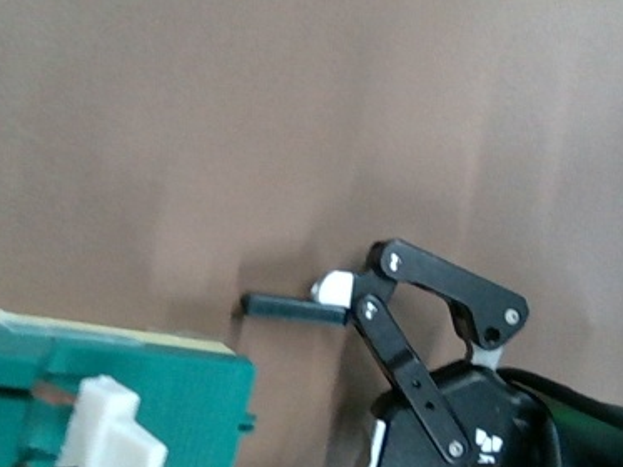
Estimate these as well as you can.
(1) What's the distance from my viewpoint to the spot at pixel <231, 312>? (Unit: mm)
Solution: 244
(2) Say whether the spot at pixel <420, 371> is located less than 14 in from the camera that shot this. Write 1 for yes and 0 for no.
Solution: 1
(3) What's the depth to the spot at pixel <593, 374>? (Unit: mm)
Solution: 362
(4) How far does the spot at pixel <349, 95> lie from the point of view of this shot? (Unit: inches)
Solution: 10.2
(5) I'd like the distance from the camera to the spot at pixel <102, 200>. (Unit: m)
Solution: 0.215
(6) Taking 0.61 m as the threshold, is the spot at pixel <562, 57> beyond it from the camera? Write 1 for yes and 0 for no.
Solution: 0
